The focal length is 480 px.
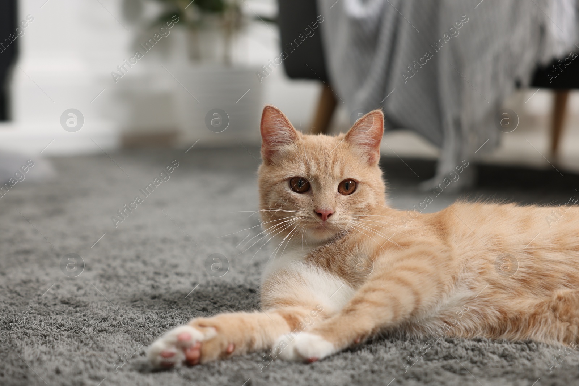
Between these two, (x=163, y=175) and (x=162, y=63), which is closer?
(x=163, y=175)

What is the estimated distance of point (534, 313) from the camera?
99 centimetres

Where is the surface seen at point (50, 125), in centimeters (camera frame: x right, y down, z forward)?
(-199, -56, 397)

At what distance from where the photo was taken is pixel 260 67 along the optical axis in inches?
179

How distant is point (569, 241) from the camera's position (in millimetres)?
1064

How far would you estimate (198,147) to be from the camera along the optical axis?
14.1 feet

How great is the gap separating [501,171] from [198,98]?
8.64ft

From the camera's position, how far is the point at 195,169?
3.28 metres

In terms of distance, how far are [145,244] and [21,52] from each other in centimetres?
305

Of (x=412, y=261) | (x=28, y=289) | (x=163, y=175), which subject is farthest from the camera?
(x=163, y=175)

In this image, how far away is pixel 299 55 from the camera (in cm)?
320

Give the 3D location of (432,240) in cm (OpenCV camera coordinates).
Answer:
(33, 11, 109)

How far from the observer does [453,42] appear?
2.29m

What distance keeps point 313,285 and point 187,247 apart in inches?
30.0

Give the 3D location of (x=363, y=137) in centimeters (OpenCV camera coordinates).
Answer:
(20, -15, 127)

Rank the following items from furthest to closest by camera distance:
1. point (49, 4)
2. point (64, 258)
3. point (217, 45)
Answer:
1. point (217, 45)
2. point (49, 4)
3. point (64, 258)

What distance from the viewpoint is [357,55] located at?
2.73 m

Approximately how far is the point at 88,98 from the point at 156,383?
3795 millimetres

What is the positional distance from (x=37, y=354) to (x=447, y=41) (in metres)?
2.14

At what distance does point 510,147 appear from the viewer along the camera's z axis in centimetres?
428

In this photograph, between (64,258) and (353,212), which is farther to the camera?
(64,258)

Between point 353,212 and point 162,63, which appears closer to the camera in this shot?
point 353,212

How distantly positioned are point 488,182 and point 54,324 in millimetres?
2418
